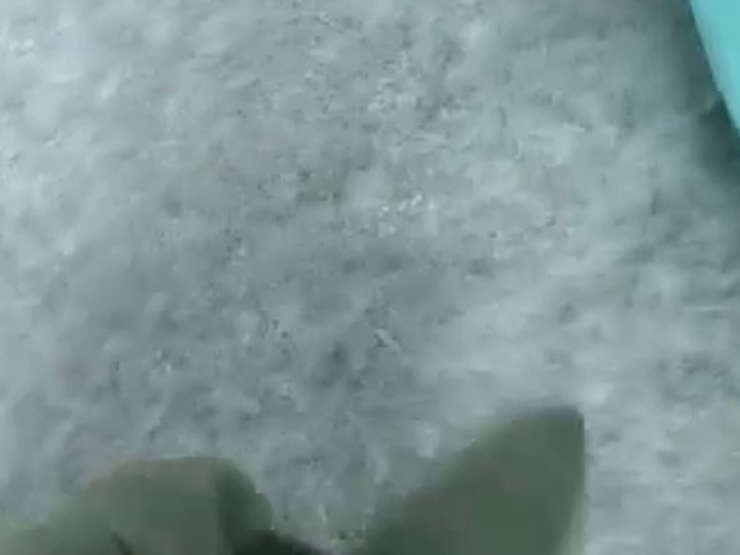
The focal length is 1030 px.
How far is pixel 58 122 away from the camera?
11.51 inches

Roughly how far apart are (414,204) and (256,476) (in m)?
0.082

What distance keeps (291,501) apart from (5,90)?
0.146 metres

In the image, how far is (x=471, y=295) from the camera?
0.877 feet

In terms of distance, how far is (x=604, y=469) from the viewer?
25.2 cm

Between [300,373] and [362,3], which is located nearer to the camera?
[300,373]

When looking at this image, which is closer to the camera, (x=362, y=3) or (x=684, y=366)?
(x=684, y=366)

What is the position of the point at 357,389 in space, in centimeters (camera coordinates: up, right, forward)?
(-2.8, -0.3, 26.2)

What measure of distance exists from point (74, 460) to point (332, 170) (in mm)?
104

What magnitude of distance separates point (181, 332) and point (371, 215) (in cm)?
5.9

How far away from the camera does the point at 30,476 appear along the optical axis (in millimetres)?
262

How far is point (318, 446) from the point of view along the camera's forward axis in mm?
259

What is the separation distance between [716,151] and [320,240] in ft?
0.328

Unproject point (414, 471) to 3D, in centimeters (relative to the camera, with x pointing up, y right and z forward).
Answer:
(-4.8, 1.1, 25.5)

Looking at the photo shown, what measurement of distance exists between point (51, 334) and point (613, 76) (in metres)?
0.162

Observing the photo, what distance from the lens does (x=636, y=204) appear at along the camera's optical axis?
10.67 inches

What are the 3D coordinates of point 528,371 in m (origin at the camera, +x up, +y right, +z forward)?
(-0.023, 0.039, 0.260)

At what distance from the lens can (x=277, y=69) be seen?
29.1 centimetres

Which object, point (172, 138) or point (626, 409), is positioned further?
point (172, 138)

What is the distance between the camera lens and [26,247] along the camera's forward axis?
0.282m

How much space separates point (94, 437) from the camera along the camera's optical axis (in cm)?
26.4
